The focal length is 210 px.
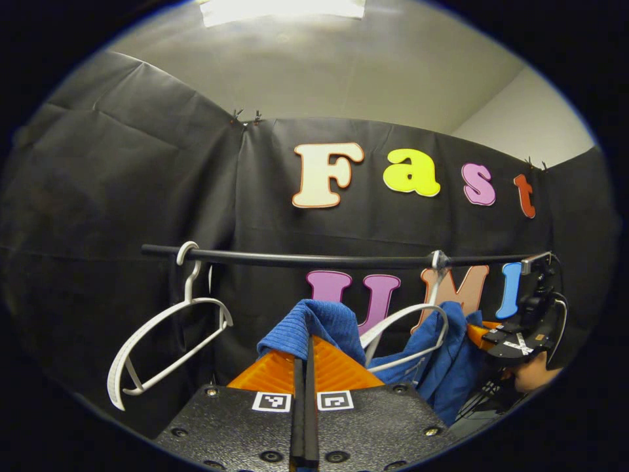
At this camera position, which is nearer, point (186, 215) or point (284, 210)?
point (186, 215)

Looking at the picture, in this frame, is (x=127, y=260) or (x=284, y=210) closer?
(x=127, y=260)

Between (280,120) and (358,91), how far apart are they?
112.9 centimetres

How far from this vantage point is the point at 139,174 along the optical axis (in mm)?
381

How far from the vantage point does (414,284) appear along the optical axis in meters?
0.646

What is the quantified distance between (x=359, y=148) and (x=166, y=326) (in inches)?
38.62

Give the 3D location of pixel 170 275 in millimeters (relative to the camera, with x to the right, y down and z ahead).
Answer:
(-393, 122, 463)

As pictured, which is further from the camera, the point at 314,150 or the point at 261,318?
the point at 314,150

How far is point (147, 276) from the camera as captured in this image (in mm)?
391

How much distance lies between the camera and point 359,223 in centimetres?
70.4

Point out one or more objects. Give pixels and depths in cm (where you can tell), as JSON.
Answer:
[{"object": "black rail", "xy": [310, 259], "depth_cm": 23.6}, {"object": "white hanger", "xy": [405, 321]}, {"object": "blue ribbed garment", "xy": [317, 324]}]

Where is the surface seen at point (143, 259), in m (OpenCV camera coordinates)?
(-0.421, 0.065, 0.385)

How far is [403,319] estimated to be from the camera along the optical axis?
0.626 meters

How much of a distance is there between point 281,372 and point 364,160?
0.818m

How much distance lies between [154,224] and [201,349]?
513 mm

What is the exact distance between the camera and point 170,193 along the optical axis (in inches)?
19.48

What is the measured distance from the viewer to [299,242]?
0.710 meters

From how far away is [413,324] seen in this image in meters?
0.618
